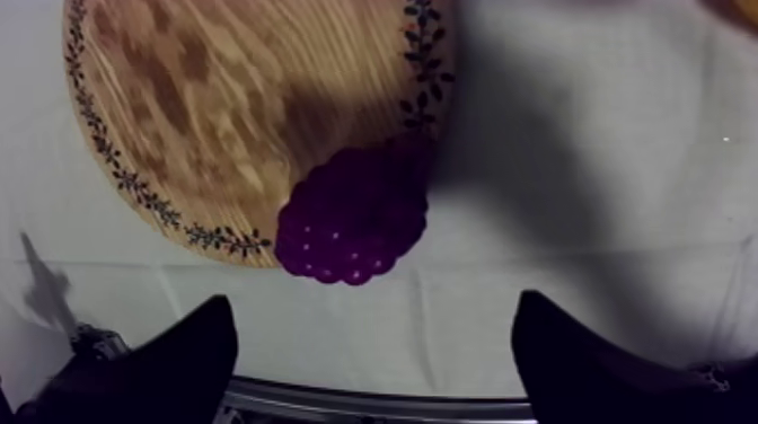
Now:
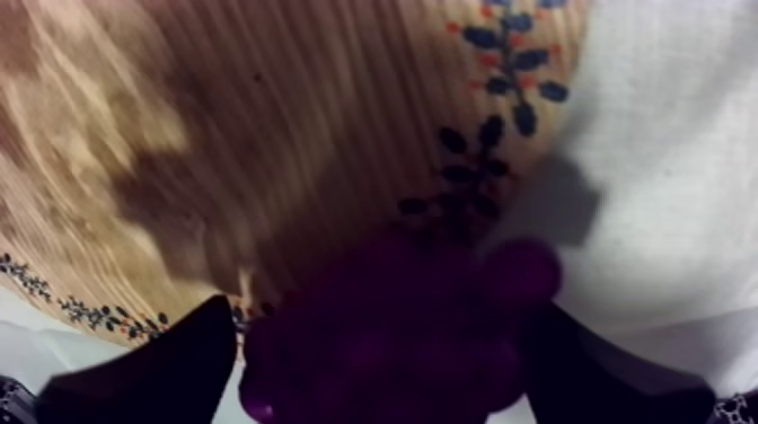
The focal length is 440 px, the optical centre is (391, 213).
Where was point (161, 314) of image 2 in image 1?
[255, 229]
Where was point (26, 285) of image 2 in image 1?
[163, 218]
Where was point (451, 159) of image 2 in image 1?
[407, 116]
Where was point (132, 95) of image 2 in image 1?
[260, 92]
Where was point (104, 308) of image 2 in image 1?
[217, 229]
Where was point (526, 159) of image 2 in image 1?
[440, 113]
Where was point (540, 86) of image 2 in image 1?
[440, 75]
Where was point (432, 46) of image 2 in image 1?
[392, 64]
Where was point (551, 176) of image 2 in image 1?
[465, 129]
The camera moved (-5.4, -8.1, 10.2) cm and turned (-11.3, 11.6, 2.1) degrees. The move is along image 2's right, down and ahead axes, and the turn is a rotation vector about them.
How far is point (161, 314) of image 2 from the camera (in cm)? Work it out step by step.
Match in image 1: (255, 229)
Lens distortion: too large to triangulate
Depth by eye ≈ 16.1 cm
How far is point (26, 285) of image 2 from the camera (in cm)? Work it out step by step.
Match in image 1: (163, 218)
Lens distortion: too large to triangulate
Depth by eye ≈ 16.1 cm
